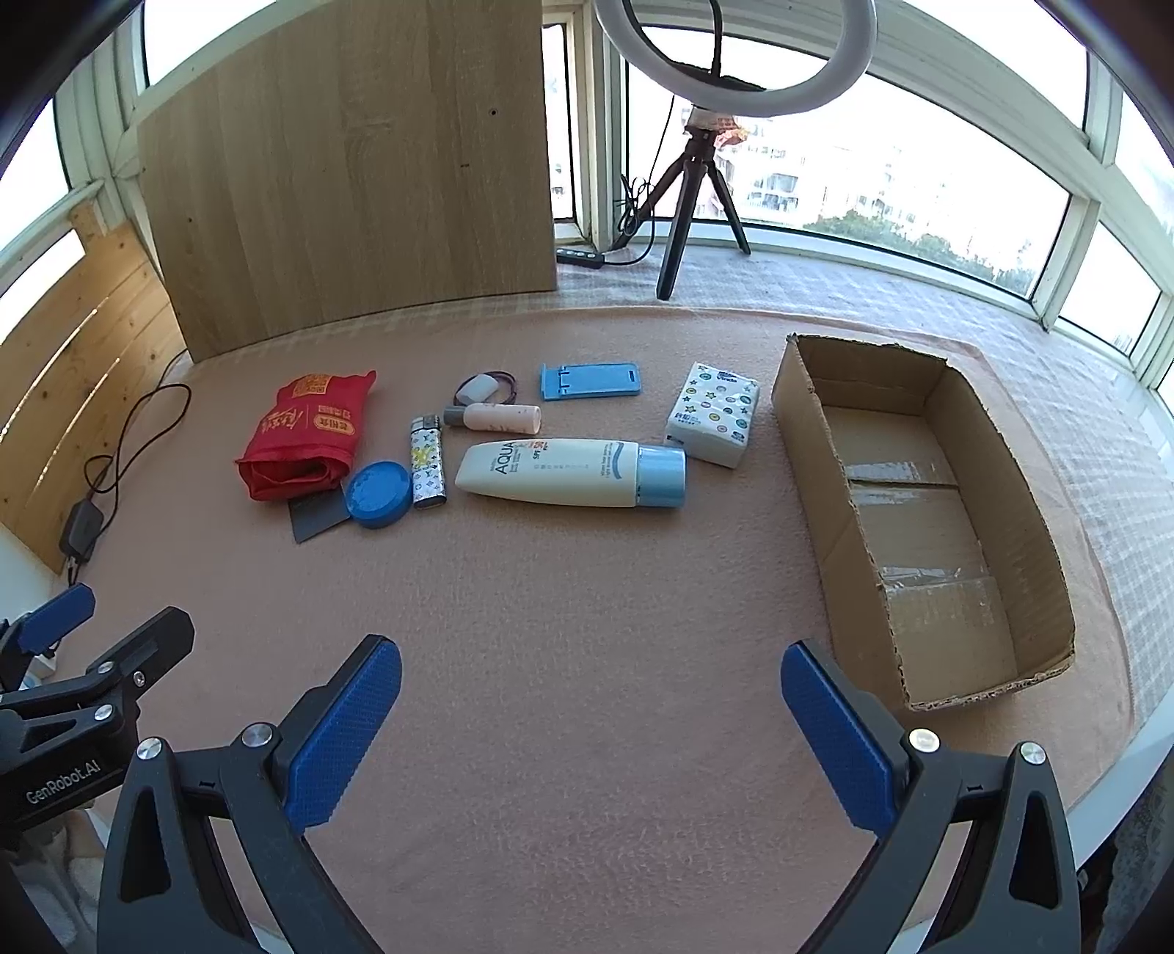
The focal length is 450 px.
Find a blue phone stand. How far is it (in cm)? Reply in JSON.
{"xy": [589, 380], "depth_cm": 34.5}
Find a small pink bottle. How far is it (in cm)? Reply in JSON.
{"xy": [500, 417], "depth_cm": 31.2}
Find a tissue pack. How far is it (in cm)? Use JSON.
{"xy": [714, 415], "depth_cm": 28.6}
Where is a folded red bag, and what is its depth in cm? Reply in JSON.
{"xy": [309, 437], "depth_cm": 28.2}
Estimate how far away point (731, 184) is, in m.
0.47
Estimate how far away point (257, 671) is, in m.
0.22
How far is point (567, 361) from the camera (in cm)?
36.7
